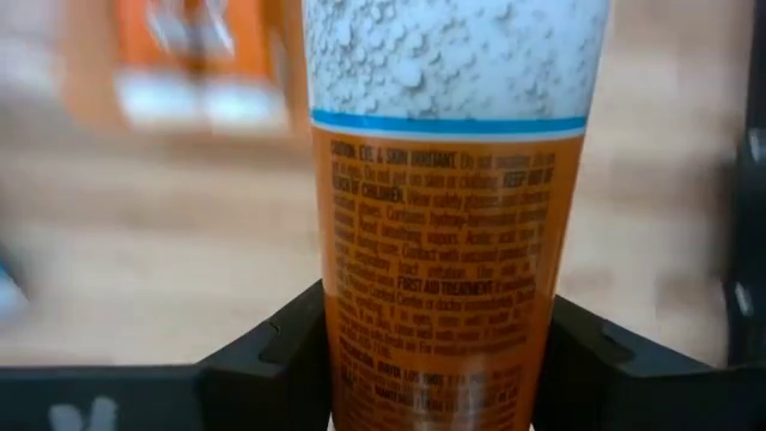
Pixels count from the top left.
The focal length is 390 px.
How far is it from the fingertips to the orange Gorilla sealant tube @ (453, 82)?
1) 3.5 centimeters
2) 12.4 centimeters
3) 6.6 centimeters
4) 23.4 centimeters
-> 3
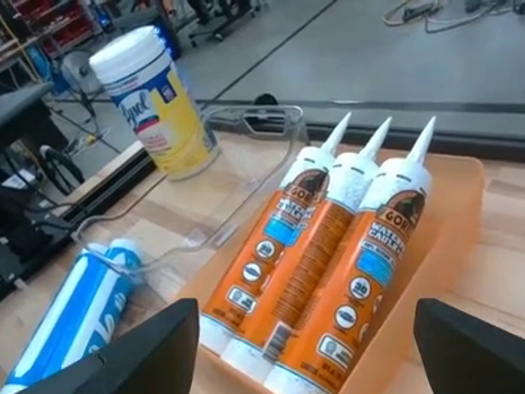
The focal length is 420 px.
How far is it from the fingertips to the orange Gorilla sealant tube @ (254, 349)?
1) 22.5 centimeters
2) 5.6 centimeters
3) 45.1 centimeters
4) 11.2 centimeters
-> 1
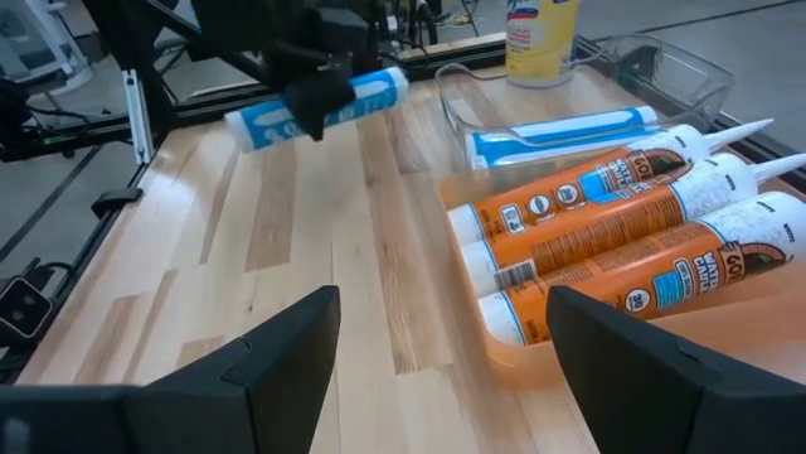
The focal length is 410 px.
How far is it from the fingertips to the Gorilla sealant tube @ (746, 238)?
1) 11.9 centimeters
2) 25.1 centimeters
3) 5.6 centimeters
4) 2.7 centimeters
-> 2
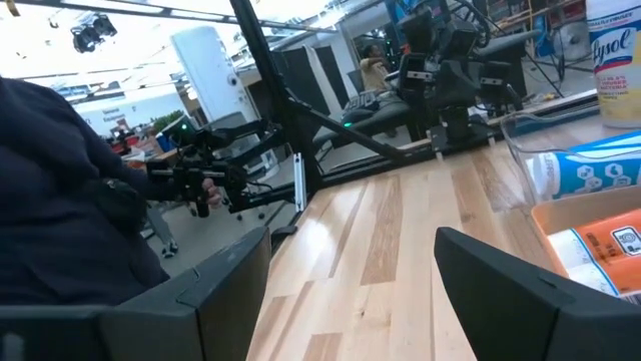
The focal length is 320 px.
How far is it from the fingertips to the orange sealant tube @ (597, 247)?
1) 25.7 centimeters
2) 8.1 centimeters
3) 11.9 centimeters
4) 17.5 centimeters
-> 1
